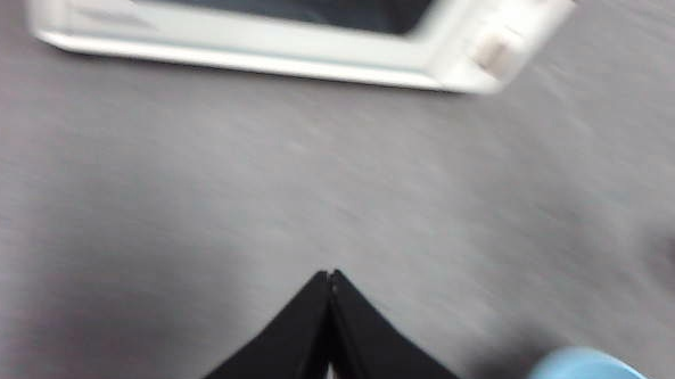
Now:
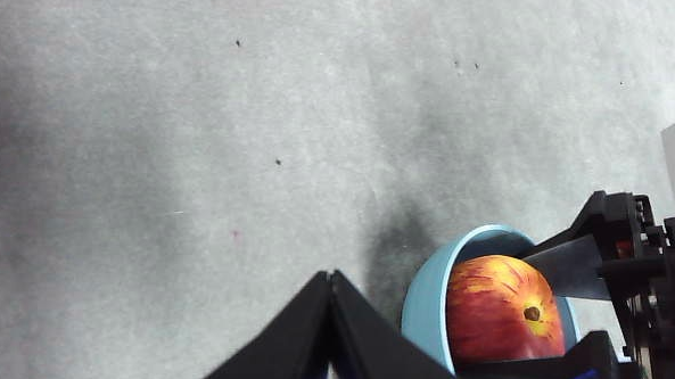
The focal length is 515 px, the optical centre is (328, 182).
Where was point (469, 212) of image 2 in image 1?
[581, 351]
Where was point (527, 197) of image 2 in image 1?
[648, 336]
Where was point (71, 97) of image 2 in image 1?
[228, 261]
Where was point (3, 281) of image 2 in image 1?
out of view
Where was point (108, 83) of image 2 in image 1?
[254, 249]
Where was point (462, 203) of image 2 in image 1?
[572, 342]
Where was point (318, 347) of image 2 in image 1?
on the gripper
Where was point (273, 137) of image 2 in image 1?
[380, 284]
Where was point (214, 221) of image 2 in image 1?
hidden
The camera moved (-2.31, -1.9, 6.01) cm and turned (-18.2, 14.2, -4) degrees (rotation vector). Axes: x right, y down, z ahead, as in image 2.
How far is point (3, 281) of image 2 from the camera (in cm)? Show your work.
In image 1: out of view, so can't triangulate
Depth ≈ 20.2 cm
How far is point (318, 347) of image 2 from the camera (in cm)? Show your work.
In image 1: it moves with the camera, so can't triangulate
Depth ≈ 10.3 cm
